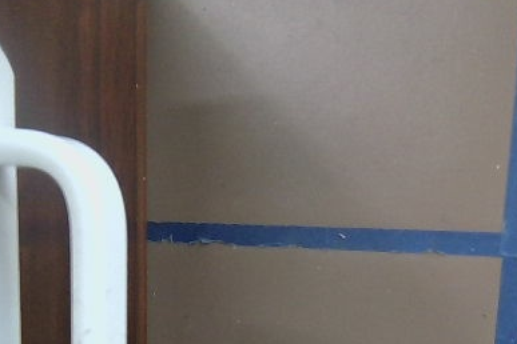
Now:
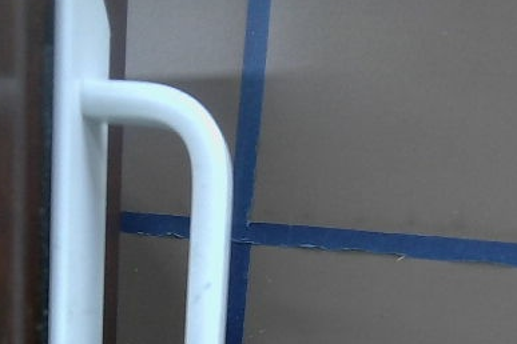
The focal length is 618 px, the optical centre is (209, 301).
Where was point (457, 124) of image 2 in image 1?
out of view
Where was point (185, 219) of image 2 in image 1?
[449, 234]
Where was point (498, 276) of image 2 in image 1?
out of view
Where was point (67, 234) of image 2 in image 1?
moved
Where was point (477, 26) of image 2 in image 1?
out of view
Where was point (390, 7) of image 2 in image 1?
out of view
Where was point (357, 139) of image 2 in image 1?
out of view
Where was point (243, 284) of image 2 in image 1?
out of view
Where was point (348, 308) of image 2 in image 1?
out of view
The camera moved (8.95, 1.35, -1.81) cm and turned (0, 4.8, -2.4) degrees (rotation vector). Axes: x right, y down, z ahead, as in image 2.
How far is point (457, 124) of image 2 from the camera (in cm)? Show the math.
Match in image 1: out of view, so can't triangulate
Estimated depth ≈ 25.2 cm
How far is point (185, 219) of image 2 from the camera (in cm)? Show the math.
Match in image 1: (449, 234)
Lens distortion: small
Corrected for the turn = (449, 234) rotated by (0, -4.8, 2.4) degrees = (394, 245)
Disparity in x = 394 - 185 = 209 px
Pixels from centre = 394 - 209 = 185 px
Depth = (focal length × move right - pixels from centre × move ahead) / disparity = (618 × 8.95 - 185 × (-1.81)) / 209 = (5531.1 - (-334.85)) / 209 = 5865.95 / 209 = 28.1 cm
